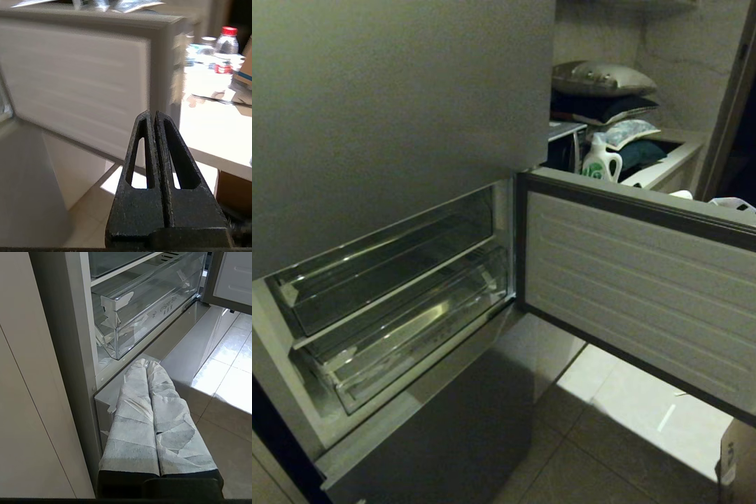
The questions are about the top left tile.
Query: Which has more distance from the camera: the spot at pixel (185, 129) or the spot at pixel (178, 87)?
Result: The spot at pixel (185, 129)
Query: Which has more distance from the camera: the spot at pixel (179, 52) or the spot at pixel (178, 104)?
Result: The spot at pixel (178, 104)
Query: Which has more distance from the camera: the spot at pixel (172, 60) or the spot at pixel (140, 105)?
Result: The spot at pixel (140, 105)
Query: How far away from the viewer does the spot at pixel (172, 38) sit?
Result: Approximately 37.7 cm
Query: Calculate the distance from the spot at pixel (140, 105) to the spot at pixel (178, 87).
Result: Approximately 8.4 cm
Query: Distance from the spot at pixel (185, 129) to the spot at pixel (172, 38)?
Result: Approximately 32.6 cm
